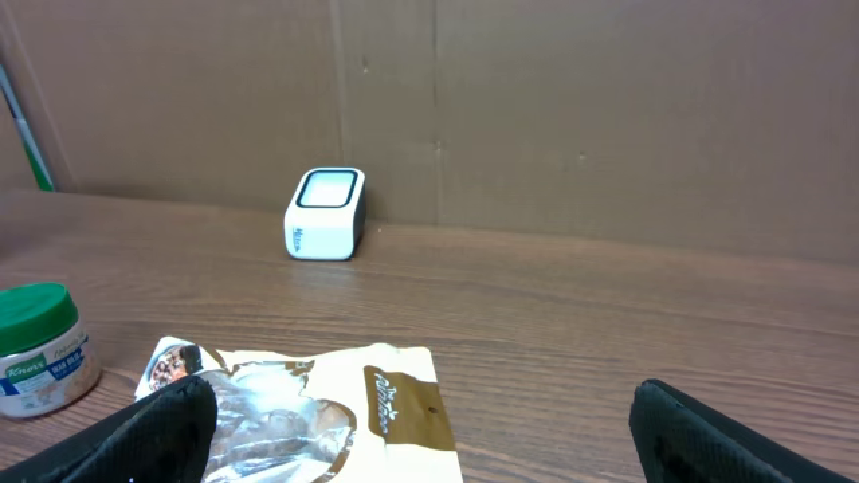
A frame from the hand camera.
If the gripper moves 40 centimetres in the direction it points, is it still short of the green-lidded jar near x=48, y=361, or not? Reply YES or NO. NO
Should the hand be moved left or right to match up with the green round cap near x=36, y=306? I'm going with left.
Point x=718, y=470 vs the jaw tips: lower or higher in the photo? Point x=718, y=470 is lower in the photo.
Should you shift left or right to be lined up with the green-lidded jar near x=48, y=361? Left.
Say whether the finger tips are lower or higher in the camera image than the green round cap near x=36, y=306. The finger tips are lower in the camera image.
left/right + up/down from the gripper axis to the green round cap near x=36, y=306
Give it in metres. To center the green round cap near x=36, y=306 on the tool axis, the gripper moves 0.290 metres to the left and 0.107 metres down.
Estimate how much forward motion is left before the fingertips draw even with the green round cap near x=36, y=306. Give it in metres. Looks like 0.197 metres.
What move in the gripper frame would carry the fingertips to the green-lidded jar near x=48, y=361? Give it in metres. It's 0.282 metres to the left, 0.145 metres down and 0.181 metres forward.
